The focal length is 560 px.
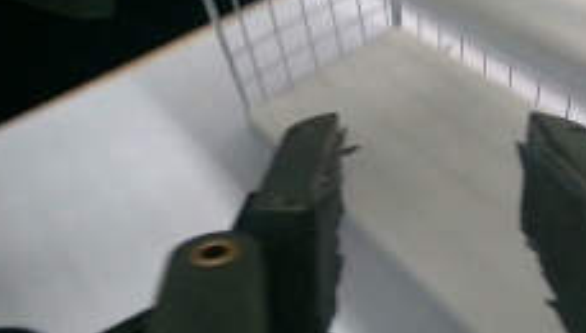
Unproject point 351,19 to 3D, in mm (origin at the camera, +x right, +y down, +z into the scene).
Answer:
(54, -133, 494)

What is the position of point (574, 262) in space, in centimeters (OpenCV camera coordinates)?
(4.1, 1.4, 7.7)

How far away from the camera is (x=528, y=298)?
282 mm

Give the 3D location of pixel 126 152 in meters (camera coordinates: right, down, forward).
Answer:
(-0.126, -0.012, 0.458)

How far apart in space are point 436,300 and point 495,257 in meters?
0.04

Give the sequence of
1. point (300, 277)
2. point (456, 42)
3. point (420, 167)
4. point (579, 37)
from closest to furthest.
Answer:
point (300, 277)
point (579, 37)
point (420, 167)
point (456, 42)

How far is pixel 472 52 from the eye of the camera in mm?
428

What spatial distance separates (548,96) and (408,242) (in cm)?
16.0

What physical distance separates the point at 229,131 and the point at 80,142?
124mm

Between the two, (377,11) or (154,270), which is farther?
(377,11)

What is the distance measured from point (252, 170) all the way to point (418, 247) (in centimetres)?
14.4

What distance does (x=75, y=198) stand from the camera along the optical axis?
1.429ft

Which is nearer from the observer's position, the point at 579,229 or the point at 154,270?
the point at 579,229

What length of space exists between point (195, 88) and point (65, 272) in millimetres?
181

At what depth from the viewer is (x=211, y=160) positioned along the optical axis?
0.43m

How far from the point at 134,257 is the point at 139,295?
0.03 meters

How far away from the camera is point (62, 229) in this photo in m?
0.42

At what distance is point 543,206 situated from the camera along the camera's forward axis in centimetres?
8.7

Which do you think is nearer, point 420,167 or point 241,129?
point 420,167

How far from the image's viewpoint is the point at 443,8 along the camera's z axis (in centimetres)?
16.3

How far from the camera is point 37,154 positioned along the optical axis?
18.85 inches

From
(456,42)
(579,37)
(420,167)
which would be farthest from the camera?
(456,42)

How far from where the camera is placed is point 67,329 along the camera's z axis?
361 millimetres
